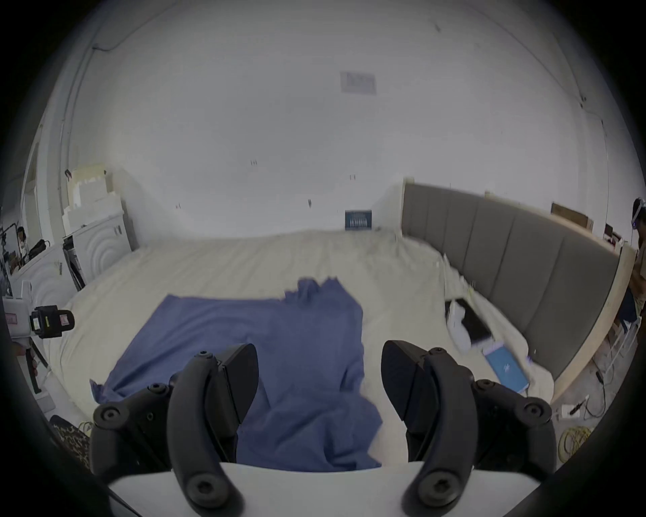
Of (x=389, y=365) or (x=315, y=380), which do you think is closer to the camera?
(x=389, y=365)

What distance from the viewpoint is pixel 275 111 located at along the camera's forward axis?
0.919 metres

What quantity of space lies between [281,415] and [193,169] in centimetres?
143.5

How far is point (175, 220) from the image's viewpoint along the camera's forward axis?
45.49 inches

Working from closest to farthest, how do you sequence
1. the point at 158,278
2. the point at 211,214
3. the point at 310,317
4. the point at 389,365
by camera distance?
the point at 389,365 < the point at 310,317 < the point at 158,278 < the point at 211,214

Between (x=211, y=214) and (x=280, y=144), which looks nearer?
(x=280, y=144)

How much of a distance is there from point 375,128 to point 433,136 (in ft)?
1.405

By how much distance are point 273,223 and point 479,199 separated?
1118 millimetres

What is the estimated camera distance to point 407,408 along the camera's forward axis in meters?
0.068

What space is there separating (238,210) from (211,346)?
0.997m

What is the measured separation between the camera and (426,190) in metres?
0.799

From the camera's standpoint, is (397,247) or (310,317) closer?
(310,317)

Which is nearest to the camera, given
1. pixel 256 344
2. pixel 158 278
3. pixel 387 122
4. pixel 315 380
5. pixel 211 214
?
pixel 315 380

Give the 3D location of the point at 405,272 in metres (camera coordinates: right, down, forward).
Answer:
(0.294, 0.047, 0.642)

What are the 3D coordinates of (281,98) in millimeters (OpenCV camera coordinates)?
(-255, -986, 883)

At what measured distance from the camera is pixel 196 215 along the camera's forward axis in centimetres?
115.4

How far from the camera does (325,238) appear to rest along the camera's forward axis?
40.98 inches

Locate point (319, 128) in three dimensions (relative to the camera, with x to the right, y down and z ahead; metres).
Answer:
(-0.024, -0.786, 0.984)

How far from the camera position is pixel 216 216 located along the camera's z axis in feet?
3.836

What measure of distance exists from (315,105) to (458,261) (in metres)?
1.129

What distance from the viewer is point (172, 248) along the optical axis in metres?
1.005

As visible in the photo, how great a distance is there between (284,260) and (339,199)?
1.957ft

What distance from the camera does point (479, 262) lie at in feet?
1.543
